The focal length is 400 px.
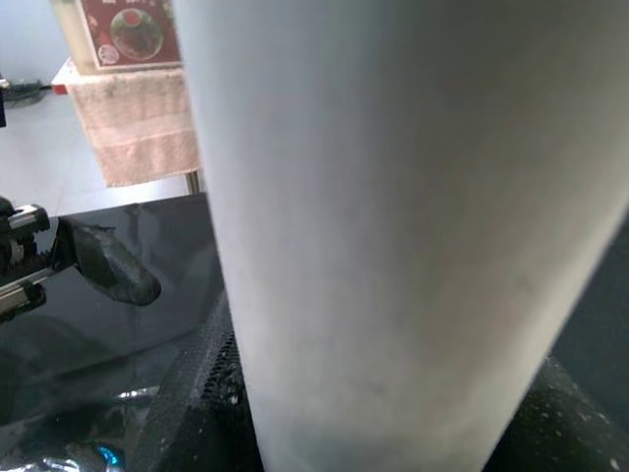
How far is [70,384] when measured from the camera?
24.1cm

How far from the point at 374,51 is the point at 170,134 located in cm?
70.9

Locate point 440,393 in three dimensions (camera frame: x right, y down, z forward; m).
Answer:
(0.017, 0.022, 0.055)

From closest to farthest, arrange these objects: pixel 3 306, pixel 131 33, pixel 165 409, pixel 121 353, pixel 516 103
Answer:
pixel 516 103 → pixel 165 409 → pixel 3 306 → pixel 121 353 → pixel 131 33

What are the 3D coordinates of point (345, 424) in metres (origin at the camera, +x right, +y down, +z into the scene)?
(0.004, 0.028, 0.058)

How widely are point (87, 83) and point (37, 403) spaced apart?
20.63 inches

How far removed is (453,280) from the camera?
4.6 centimetres

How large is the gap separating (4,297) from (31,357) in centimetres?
10.6

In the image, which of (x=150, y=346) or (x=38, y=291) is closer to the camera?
(x=38, y=291)

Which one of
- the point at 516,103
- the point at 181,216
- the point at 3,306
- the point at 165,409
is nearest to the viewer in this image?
the point at 516,103

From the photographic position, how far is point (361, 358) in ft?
0.172

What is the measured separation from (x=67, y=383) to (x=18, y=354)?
0.045 m

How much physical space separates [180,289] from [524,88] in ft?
0.984

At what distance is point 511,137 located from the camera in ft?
0.128

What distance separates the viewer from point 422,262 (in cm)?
4.5

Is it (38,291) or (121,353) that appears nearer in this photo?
(38,291)

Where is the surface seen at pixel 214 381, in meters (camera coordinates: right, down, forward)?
(-0.016, 0.023, 0.063)

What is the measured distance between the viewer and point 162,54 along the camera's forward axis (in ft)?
2.035

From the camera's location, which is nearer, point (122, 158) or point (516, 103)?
point (516, 103)

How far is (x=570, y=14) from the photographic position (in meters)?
0.035

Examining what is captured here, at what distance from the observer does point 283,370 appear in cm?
5.7

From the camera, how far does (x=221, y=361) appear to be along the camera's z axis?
6.6cm

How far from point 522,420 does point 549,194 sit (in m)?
0.041
